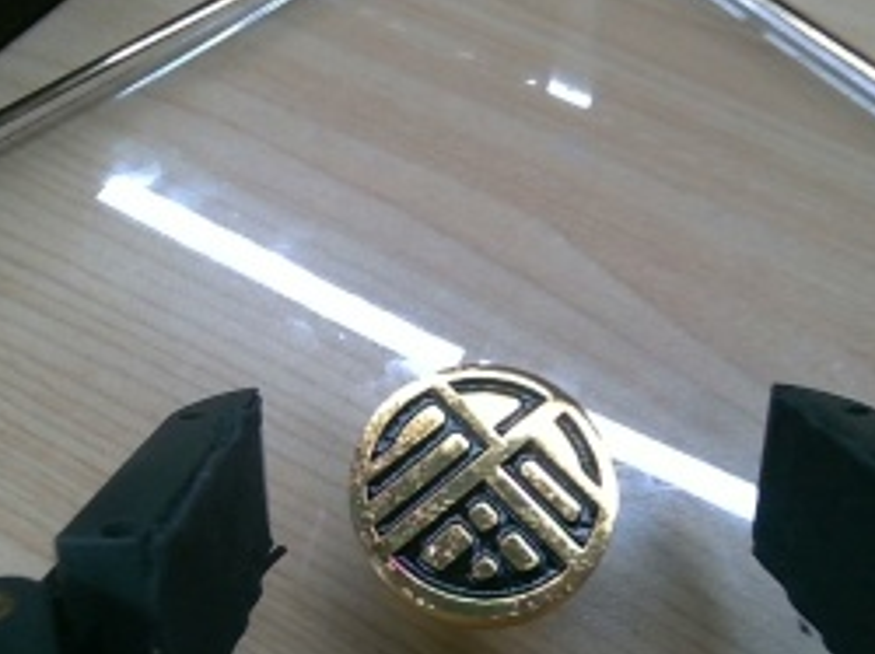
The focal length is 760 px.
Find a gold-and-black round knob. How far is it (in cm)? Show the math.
Location: (488, 491)
Opposite edges: (366, 540), (603, 445)
Apparent size = sqrt((603 - 366)^2 + (540 - 445)^2) = 255 px
Actual size: about 3.4 cm
Depth = focal length * actual size / apparent size = 760 * 3.4 / 255 = 10.1 cm
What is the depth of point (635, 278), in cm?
14.1
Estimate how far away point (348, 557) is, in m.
0.119
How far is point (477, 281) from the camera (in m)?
0.141
